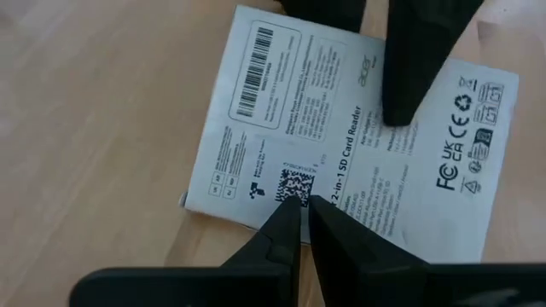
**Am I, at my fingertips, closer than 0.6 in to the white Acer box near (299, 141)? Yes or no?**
no

